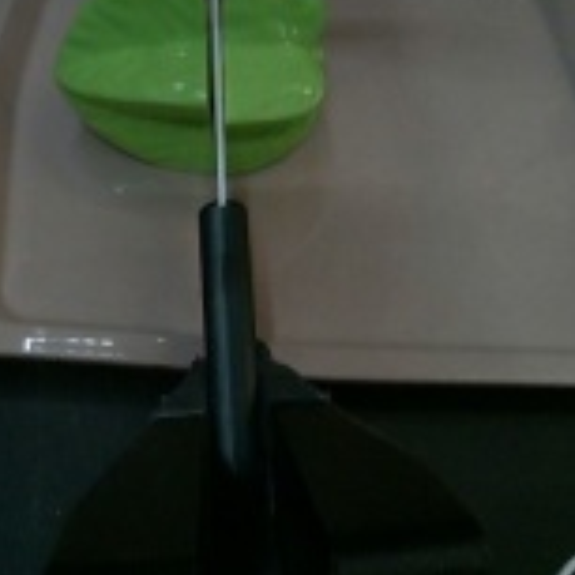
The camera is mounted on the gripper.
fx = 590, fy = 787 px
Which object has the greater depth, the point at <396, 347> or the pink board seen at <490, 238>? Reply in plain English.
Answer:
The pink board seen at <490, 238> is the farther one.
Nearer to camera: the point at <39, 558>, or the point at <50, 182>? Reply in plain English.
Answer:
The point at <39, 558> sits closer.
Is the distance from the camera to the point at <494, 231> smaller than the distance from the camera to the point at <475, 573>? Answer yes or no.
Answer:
No
